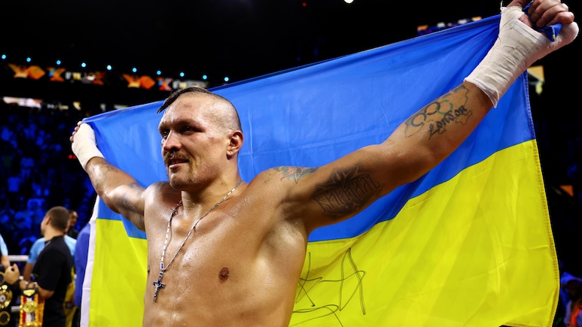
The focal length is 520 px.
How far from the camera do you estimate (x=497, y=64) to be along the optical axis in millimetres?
1464

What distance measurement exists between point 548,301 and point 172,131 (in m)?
1.27

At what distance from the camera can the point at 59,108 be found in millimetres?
9048

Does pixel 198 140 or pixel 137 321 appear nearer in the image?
pixel 198 140

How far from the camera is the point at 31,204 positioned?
8607 mm

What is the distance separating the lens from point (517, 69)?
146 cm

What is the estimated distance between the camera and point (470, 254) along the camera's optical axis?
165 centimetres

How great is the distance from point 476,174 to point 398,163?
41 centimetres

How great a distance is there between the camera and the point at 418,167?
1427mm

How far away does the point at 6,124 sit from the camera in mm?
8723

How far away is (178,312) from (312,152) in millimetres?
779

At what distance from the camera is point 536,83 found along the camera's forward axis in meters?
6.58

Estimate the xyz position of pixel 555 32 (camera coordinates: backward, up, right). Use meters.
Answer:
(-1.46, 0.36, 0.73)

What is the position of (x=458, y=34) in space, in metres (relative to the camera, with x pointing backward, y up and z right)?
(-1.74, 0.43, 0.56)

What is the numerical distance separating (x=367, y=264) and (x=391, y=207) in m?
0.21

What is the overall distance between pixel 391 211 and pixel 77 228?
8128 millimetres

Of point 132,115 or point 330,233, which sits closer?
point 330,233

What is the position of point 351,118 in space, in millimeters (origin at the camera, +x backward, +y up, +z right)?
(-1916, 165, 220)

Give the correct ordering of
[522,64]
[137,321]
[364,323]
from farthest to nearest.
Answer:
[137,321], [364,323], [522,64]

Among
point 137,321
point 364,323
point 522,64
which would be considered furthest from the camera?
point 137,321

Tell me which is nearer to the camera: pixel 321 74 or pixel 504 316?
pixel 504 316

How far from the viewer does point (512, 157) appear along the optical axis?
1.65 meters

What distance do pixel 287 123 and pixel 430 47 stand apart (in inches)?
23.7
